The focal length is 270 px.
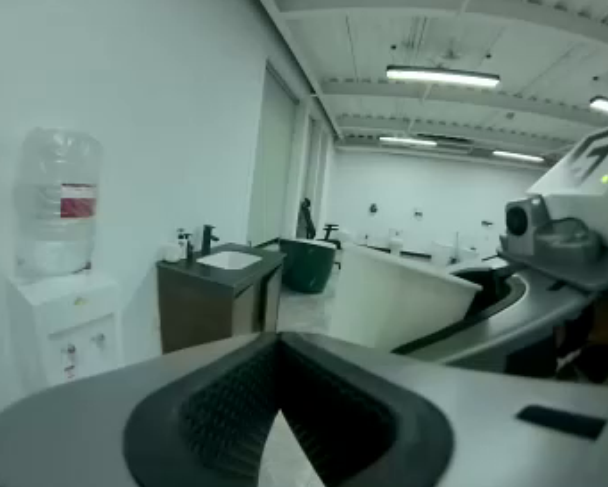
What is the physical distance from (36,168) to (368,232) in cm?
518.4

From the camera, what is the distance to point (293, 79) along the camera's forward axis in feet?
9.59

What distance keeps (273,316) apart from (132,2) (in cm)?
203.5

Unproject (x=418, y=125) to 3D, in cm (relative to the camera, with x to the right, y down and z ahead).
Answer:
(210.8, -207.8, 444.0)

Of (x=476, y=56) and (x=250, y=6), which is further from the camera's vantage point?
(x=476, y=56)

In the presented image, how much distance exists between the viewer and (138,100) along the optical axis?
97.6 cm

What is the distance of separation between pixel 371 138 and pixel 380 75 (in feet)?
5.86

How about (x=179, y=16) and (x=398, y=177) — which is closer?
(x=179, y=16)

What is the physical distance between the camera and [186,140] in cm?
137.4

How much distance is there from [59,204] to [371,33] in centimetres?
298.1

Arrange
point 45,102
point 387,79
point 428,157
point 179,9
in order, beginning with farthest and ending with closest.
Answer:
point 428,157
point 387,79
point 179,9
point 45,102

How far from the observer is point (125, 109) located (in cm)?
92.5

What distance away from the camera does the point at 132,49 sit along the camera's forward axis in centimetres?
85.1

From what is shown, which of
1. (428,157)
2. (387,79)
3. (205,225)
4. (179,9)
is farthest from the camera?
(428,157)

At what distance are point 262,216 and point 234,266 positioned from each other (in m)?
1.75

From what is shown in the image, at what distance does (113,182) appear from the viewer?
95.8 centimetres

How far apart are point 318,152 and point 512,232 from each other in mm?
4751

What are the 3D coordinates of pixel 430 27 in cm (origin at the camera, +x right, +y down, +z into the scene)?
(126.6, -199.8, 198.2)

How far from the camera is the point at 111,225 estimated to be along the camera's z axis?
99.8cm

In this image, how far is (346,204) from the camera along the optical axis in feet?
17.21

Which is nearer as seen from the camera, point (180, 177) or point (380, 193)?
point (180, 177)

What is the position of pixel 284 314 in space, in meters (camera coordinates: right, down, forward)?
(-0.194, 0.736, 2.746)

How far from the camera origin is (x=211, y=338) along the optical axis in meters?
1.32
